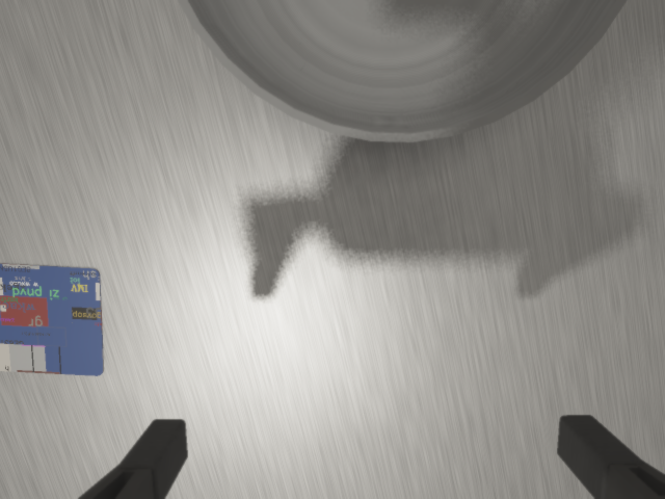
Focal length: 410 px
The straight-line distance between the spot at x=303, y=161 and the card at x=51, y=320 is 0.143 m.
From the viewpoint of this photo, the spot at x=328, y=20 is 0.169 m away.
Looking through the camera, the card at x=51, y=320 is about 0.195 m away.
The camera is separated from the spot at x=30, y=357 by 0.198 m.
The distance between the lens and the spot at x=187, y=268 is 0.191 m.
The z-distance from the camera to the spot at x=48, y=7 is 0.174 m.
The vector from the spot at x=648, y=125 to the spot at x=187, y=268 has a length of 0.218 m.
